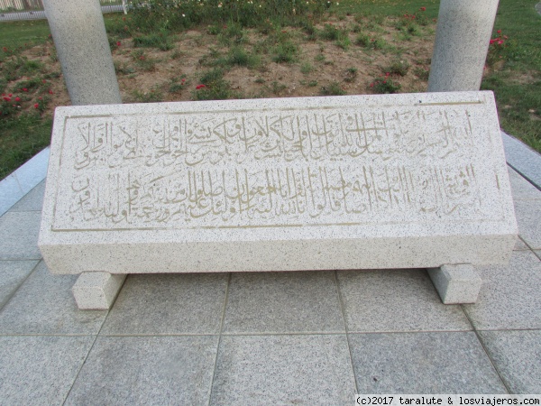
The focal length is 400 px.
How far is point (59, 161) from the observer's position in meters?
2.86

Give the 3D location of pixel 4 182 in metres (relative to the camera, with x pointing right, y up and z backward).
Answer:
(-3.19, 0.24, -4.79)

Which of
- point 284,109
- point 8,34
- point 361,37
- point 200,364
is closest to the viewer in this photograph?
point 200,364

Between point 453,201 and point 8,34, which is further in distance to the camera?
point 8,34

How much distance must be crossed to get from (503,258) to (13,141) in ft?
21.9

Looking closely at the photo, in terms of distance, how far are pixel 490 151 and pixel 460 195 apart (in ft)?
1.30

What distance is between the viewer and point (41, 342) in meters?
2.59

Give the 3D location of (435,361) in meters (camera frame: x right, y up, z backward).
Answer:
(0.97, -0.93, -2.35)

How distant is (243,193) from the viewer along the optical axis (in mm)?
2744

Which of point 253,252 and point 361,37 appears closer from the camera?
point 253,252

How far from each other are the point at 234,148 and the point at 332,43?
6380mm

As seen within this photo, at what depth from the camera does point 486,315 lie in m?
2.65

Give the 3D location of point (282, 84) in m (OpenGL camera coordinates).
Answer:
(0.22, 2.10, -7.04)

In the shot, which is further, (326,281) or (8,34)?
(8,34)

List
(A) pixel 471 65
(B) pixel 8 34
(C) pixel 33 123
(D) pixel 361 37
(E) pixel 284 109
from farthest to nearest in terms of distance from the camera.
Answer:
(B) pixel 8 34 → (D) pixel 361 37 → (C) pixel 33 123 → (A) pixel 471 65 → (E) pixel 284 109

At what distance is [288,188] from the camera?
108 inches

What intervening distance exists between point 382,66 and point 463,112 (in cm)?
510

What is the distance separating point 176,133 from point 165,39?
258 inches

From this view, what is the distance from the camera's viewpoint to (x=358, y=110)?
9.59 ft

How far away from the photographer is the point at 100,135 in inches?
115

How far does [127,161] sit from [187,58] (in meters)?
5.73

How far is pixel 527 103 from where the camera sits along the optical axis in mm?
6320

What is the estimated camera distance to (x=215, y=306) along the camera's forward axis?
282cm
